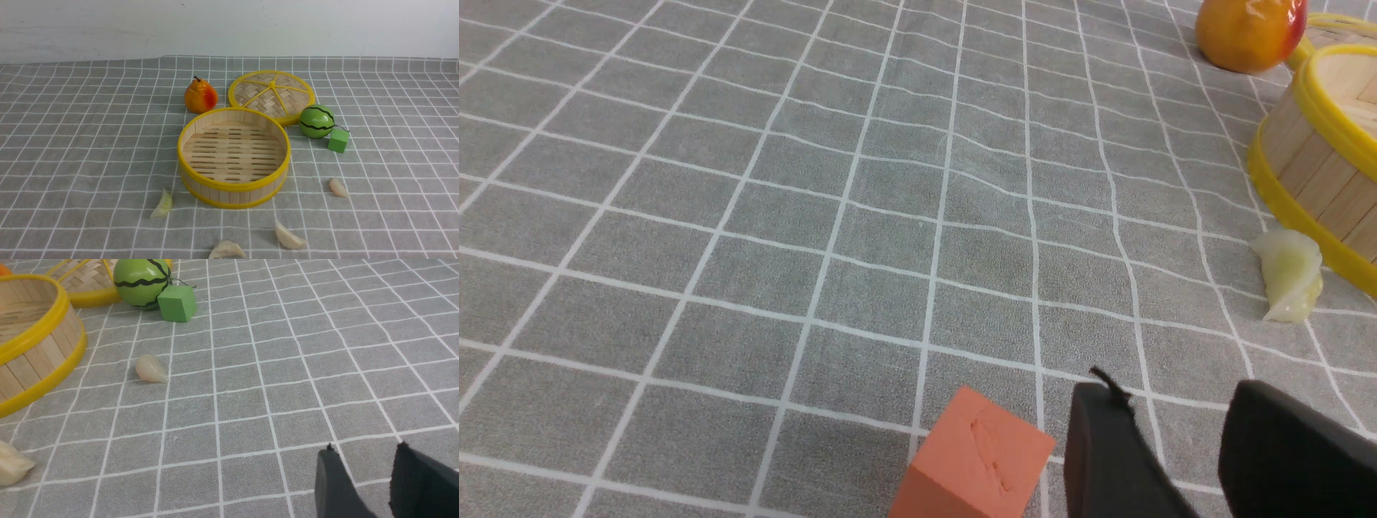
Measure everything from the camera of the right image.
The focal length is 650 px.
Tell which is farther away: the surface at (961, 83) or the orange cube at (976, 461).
The surface at (961, 83).
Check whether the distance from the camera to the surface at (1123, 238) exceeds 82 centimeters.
No.
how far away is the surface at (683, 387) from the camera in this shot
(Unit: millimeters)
222 millimeters.
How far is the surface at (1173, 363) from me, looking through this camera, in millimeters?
285 millimeters.
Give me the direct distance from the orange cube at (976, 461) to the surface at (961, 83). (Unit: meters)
0.299 meters.
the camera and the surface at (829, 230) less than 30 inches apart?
Yes.
